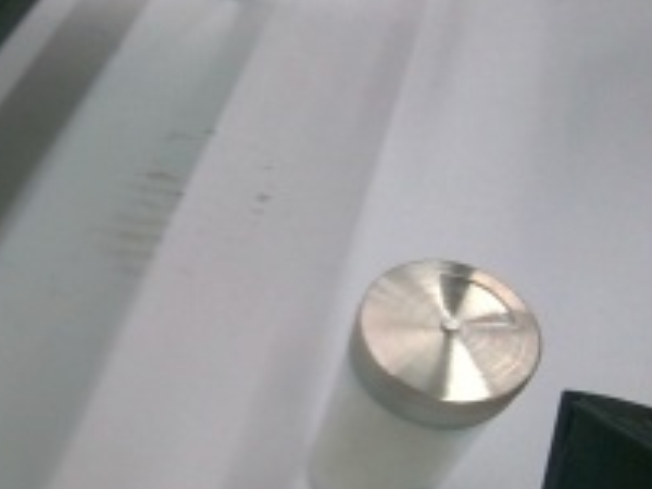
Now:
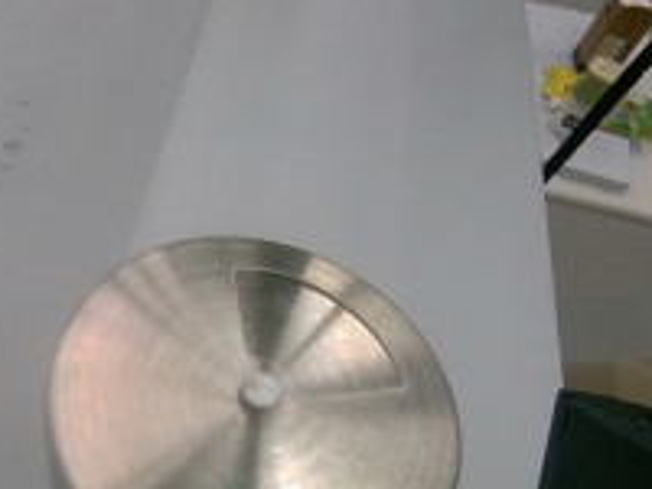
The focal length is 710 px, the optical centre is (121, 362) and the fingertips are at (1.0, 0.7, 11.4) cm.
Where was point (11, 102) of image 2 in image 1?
[259, 167]
